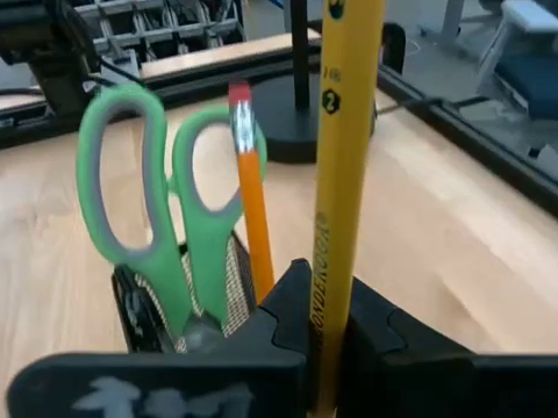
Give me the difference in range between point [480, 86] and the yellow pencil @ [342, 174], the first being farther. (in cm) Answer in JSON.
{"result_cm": 145}
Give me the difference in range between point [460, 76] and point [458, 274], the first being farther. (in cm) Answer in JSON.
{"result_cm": 206}
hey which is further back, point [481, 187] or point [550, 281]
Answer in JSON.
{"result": "point [481, 187]"}
